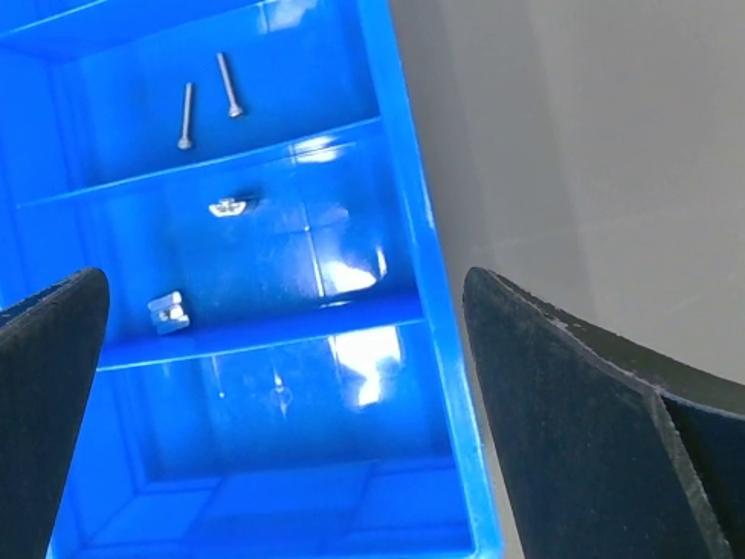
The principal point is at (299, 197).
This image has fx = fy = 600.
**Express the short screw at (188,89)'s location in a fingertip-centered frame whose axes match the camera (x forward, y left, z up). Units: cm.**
(17.0, 5.5, 7.8)

